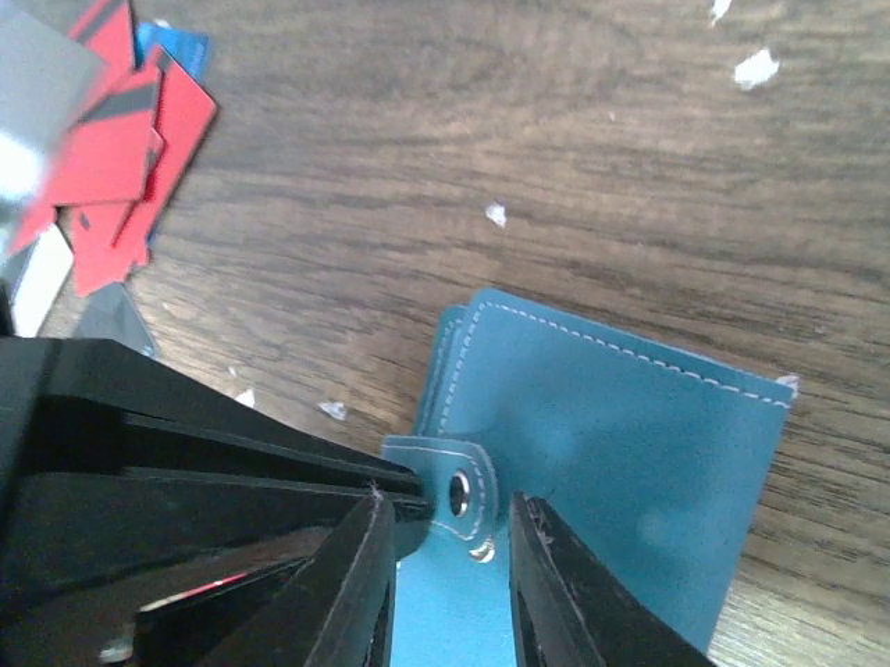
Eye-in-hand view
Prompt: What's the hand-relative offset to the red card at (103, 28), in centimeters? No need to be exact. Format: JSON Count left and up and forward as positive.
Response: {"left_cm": 16, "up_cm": 9, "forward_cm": 21}

